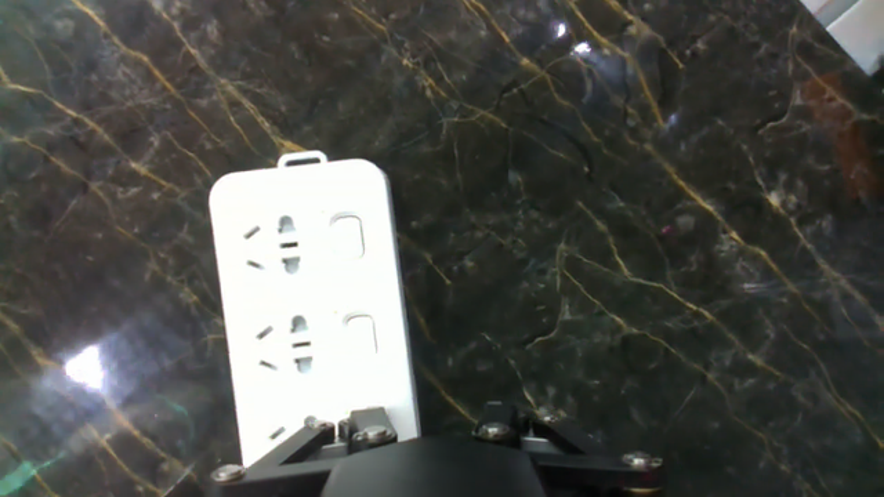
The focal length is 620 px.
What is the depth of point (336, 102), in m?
0.281
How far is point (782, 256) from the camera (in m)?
0.287
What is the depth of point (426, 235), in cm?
28.3
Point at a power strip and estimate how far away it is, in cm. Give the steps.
Location: (301, 213)
Endpoints: (225, 315), (403, 292)
Size in the image = √((403 - 225)² + (315 - 292)²) = 179 px
Actual size ≈ 7.3 cm
Depth = focal length × actual size / size in the image = 620 × 7.3 / 179 = 25.3 cm
